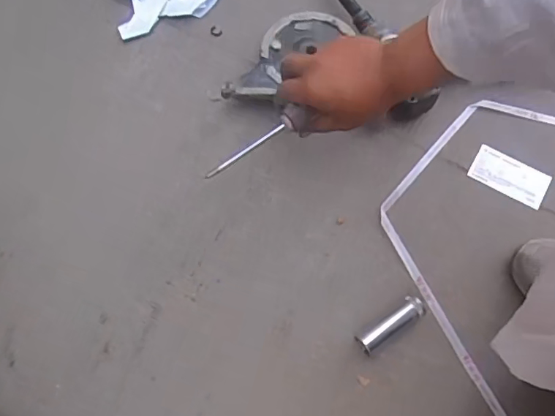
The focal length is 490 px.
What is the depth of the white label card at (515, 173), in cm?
59.3
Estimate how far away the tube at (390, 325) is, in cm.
51.8
